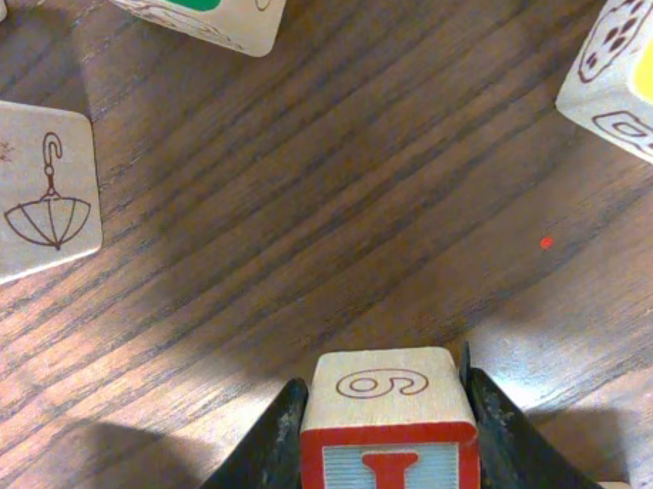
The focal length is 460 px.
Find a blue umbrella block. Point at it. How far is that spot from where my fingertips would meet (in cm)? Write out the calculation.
Where the fingertips would meet: at (375, 417), depth ≈ 9.5 cm
Blue umbrella block: at (10, 186), depth ≈ 7.6 cm
Ahead = object depth - fingertip depth = 7.6 - 9.5 = -1.9 cm
Right of the fingertips ≈ -6.0 cm
Down from the fingertips ≈ -4.5 cm
Total distance = sqrt(ahead^2 + right^2 + down^2) = sqrt((-1.9)^2 + (-6.0)^2 + (-4.5)^2) = 7.7 cm
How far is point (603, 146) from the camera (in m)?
0.10
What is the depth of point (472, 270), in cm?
10.3
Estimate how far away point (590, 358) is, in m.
0.11
